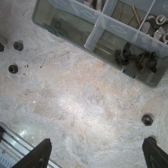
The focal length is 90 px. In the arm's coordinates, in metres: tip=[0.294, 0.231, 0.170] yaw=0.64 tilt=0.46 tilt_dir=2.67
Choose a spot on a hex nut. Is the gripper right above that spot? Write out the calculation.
Hex nut: pixel (147, 120)
Where the gripper would land: (108, 107)
Gap right in the picture ≈ 0.096 m
Gap up in the picture ≈ -0.024 m
Picture right, in the arm's axes = (cos(yaw), sin(yaw)) = (cos(0.64), sin(0.64)) = (0.802, 0.597)
Picture up, in the arm's axes = (-sin(yaw), cos(yaw)) = (-0.597, 0.802)
Move = gap right * picture right + gap up * picture up = 0.096 * (0.802, 0.597) + (-0.024) * (-0.597, 0.802) = (0.091, 0.038) m
Goal = tip + move = (0.294, 0.231) + (0.091, 0.038) = (0.385, 0.269) m
Distance to move = sqrt(0.091^2 + 0.038^2) = 0.099 m
Lined up (within 0.02 m)? 0.099 >= 0.02, so no
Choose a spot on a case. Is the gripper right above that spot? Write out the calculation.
Case: pixel (47, 19)
Where the gripper would land: (108, 107)
Gap right in the picture ≈ -0.152 m
Gap up in the picture ≈ 0.214 m
Picture right, in the arm's axes = (cos(yaw), sin(yaw)) = (cos(0.64), sin(0.64)) = (0.802, 0.597)
Picture up, in the arm's axes = (-sin(yaw), cos(yaw)) = (-0.597, 0.802)
Move = gap right * picture right + gap up * picture up = -0.152 * (0.802, 0.597) + 0.214 * (-0.597, 0.802) = (-0.250, 0.081) m
Goal = tip + move = (0.294, 0.231) + (-0.250, 0.081) = (0.044, 0.312) m
Distance to move = sqrt((-0.250)^2 + 0.081^2) = 0.263 m
Lined up (within 0.02 m)? 0.263 >= 0.02, so no
